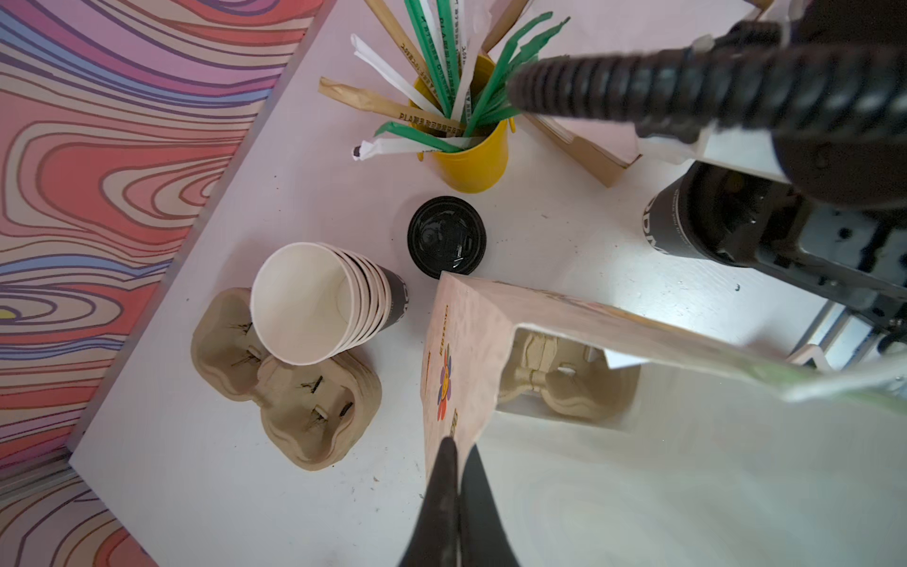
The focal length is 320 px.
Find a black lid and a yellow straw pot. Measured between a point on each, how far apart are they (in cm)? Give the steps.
Black lid: at (445, 235), depth ~ 37.8 cm
Yellow straw pot: at (470, 170), depth ~ 33.9 cm
Difference in the image plane ~ 6.6 cm
Depth difference = 37.8 - 33.9 = 3.9 cm
Straight-line distance = sqrt(difference in the image plane**2 + depth difference**2) = sqrt(6.6**2 + 3.9**2) = 7.7 cm
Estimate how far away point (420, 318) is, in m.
0.41
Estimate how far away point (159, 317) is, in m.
0.48
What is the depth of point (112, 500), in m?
0.48
